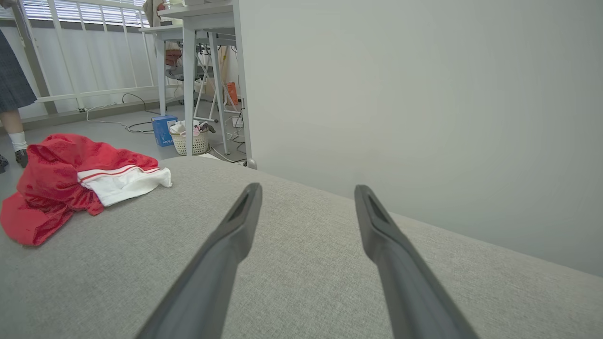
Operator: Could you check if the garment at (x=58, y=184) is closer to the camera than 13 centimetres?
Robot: Nope
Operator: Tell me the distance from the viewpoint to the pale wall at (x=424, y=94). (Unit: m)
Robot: About 0.461 metres
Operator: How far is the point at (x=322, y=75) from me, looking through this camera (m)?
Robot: About 0.571 metres
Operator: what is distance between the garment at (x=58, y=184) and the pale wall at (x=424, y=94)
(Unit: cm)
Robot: About 62.0 centimetres
